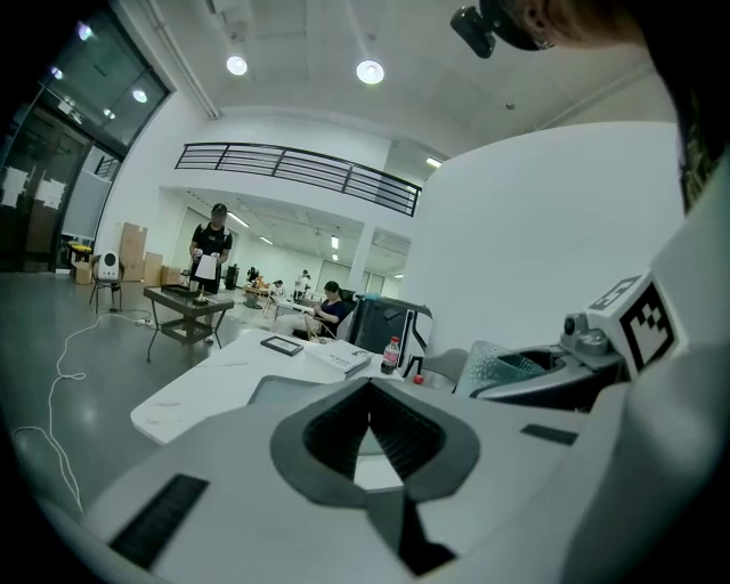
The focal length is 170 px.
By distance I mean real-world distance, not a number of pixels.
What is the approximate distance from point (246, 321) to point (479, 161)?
191.32 inches

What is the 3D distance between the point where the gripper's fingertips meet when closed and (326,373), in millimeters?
519

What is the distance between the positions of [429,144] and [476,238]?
3.385m

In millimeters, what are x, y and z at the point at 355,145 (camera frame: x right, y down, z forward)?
(-247, -3362, 3204)

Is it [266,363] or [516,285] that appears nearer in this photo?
[266,363]

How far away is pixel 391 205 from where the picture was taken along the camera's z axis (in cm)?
330.4

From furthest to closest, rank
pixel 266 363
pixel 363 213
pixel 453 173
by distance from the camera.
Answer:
pixel 363 213
pixel 453 173
pixel 266 363

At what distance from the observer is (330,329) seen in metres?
2.032

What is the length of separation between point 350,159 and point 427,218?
2.203m

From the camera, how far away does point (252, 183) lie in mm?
2671

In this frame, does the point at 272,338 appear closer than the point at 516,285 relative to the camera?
Yes

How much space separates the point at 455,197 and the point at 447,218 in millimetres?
300

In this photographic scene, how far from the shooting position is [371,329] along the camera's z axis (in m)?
1.565

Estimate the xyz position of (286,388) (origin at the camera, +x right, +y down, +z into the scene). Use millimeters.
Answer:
(-218, 263, 414)

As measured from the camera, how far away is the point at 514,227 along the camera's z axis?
1046 mm

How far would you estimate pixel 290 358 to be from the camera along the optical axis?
595 mm

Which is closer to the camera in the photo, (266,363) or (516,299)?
(266,363)

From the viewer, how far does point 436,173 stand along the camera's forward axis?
8.734 feet

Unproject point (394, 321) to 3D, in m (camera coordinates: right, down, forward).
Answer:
(0.251, 0.253, 1.521)

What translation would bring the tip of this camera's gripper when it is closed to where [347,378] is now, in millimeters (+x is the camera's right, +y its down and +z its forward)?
(-73, 240, 444)

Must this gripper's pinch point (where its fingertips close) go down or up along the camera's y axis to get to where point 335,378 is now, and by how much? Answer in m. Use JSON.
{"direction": "down", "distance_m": 0.235}

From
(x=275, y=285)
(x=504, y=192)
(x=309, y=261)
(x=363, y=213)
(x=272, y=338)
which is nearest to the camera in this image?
(x=272, y=338)

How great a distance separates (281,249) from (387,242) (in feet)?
13.146

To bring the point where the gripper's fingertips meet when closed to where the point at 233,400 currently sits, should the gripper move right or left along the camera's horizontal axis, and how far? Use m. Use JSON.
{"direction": "left", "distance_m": 0.308}

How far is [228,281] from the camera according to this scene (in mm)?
5648

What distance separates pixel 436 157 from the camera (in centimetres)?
355.6

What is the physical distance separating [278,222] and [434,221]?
13.536 feet
